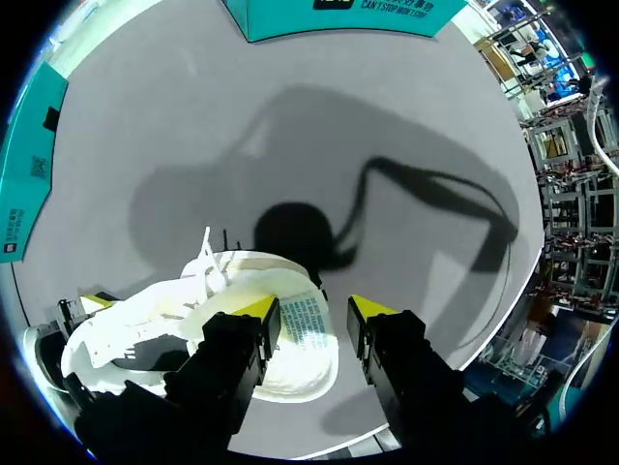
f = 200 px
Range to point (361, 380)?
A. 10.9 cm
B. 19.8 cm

B.

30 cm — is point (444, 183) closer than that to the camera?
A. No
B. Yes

B.

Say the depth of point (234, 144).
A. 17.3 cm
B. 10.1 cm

A.

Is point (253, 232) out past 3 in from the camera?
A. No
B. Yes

B.

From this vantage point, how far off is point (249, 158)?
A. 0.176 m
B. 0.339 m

A.

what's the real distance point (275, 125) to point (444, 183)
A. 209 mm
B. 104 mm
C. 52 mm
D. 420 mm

A.

